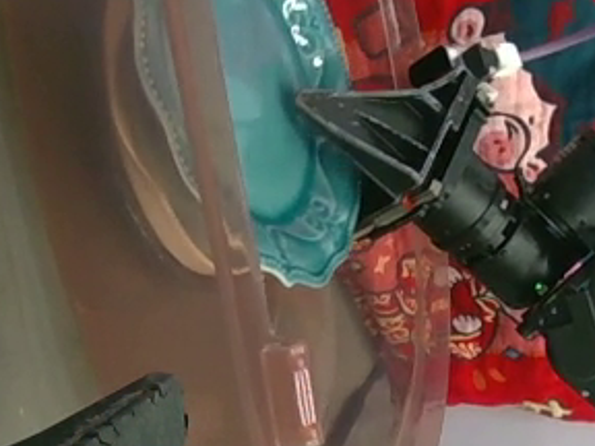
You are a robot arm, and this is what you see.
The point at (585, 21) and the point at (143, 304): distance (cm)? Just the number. 42.4
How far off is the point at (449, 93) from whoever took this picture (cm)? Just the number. 47.8
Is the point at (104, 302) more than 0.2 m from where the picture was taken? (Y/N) Y.
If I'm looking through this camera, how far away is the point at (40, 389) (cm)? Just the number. 33.4
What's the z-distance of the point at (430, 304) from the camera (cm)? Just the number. 56.1
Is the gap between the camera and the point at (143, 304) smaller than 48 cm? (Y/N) Y.
